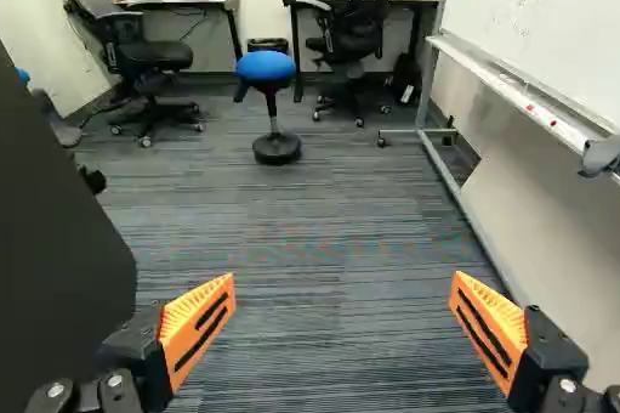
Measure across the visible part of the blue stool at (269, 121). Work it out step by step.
True size ~ 61.7 cm
Endpoints: (264, 52), (273, 164)
Size in pixels = sqrt((273 - 264)**2 + (164 - 52)**2) = 112 px
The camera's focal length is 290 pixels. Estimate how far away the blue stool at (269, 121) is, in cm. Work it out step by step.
Depth = focal length * true size / size in pixels = 290 * 61.7 / 112 = 159.8 cm
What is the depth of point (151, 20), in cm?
264.6
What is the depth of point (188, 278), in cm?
118.9
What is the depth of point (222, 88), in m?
2.875
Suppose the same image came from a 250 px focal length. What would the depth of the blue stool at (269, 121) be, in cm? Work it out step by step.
Depth = focal length * true size / size in pixels = 250 * 61.7 / 112 = 137.7 cm
